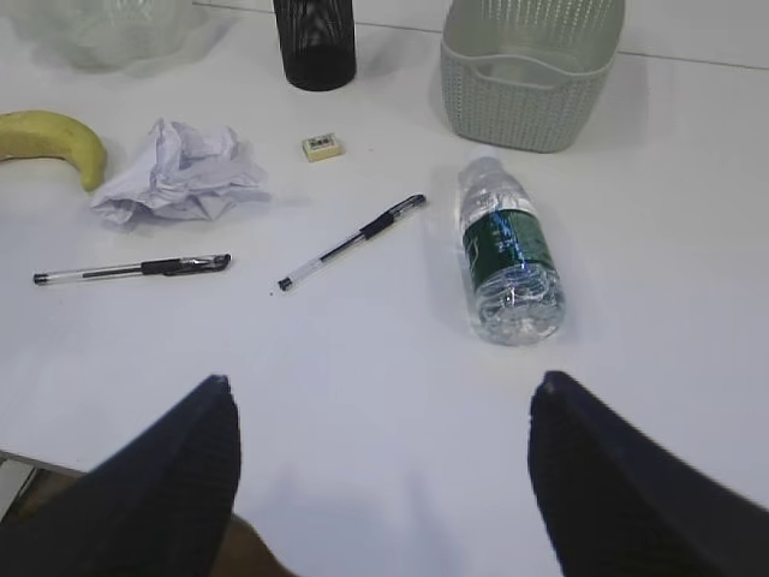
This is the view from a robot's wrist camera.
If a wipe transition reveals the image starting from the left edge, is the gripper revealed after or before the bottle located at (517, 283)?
before

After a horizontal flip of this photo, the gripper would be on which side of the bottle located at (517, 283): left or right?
right

